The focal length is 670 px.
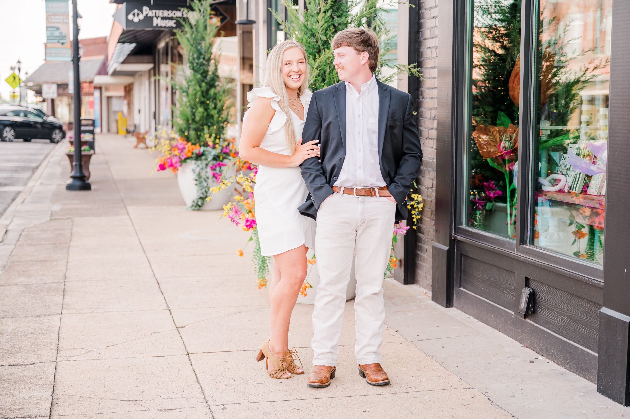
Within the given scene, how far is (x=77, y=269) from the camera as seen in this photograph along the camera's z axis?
646cm

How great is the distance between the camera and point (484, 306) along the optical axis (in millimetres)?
4715

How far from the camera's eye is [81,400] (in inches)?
136

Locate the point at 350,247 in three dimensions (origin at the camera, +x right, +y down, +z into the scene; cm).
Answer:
(19, 20, 358)

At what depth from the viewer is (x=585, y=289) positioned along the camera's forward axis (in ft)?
12.0

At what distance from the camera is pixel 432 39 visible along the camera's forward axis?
532 cm

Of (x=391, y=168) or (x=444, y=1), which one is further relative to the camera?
(x=444, y=1)

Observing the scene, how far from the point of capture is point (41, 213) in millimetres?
10172

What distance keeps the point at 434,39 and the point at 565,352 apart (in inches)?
104

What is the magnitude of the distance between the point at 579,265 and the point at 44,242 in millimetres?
6221

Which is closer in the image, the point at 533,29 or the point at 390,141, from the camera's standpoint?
the point at 390,141

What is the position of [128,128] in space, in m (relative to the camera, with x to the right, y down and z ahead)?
(-11.31, -4.93, 40.56)

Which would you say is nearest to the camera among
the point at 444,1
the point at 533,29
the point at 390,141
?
the point at 390,141

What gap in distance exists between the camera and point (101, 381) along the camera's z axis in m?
3.71

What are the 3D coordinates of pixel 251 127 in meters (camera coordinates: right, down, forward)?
(-0.34, -0.44, 3.57)

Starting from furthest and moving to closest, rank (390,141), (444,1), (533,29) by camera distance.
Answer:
(444,1) > (533,29) > (390,141)

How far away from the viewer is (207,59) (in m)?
10.9

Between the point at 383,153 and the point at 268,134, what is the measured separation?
0.63 metres

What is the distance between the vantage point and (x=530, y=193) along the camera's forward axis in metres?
4.25

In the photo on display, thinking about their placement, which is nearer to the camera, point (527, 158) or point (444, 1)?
point (527, 158)

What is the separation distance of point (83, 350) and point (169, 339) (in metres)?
0.55

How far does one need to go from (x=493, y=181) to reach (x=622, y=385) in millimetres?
1963

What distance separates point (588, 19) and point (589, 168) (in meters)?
0.94
